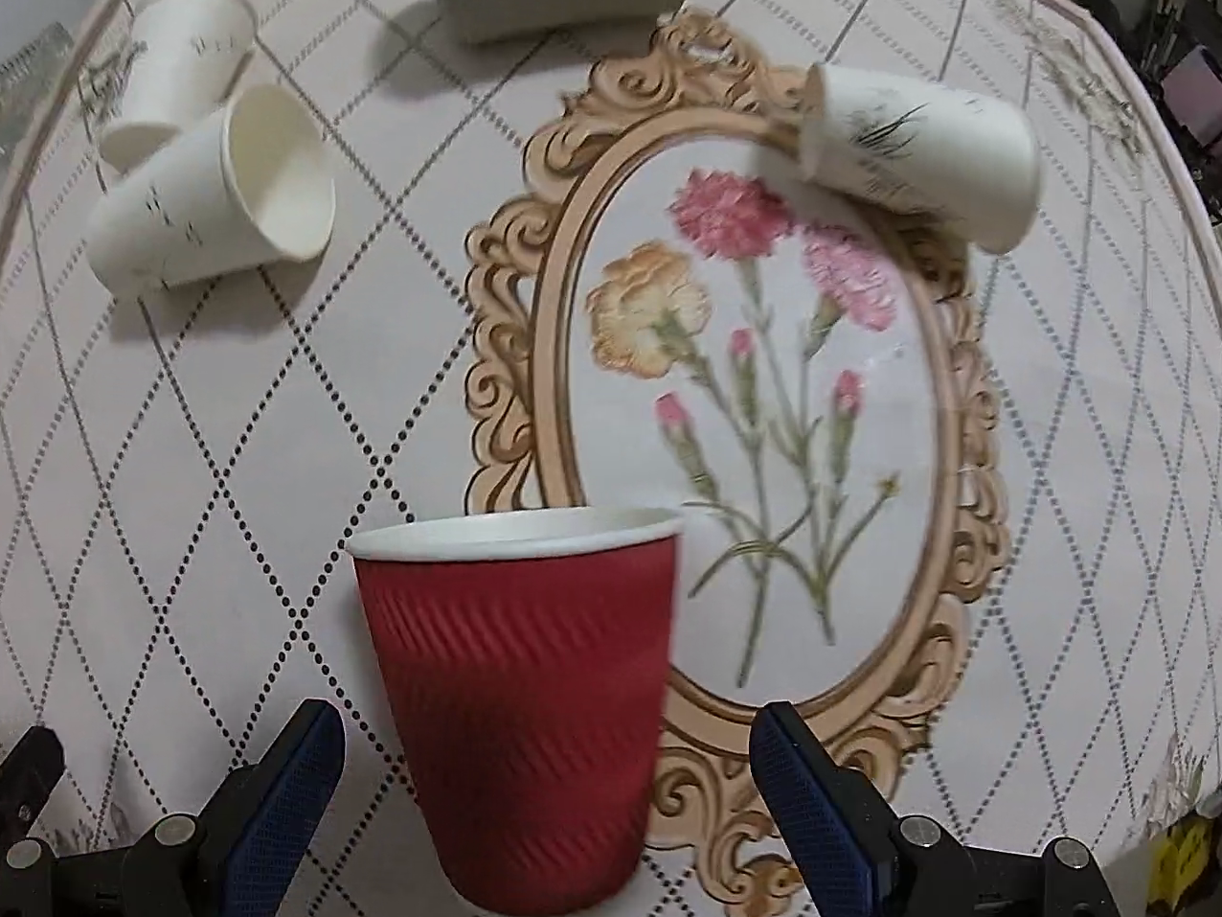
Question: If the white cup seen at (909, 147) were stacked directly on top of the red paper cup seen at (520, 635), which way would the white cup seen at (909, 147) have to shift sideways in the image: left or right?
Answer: Left.

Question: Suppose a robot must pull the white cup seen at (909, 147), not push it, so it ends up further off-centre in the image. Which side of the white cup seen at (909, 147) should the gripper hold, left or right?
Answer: Right.

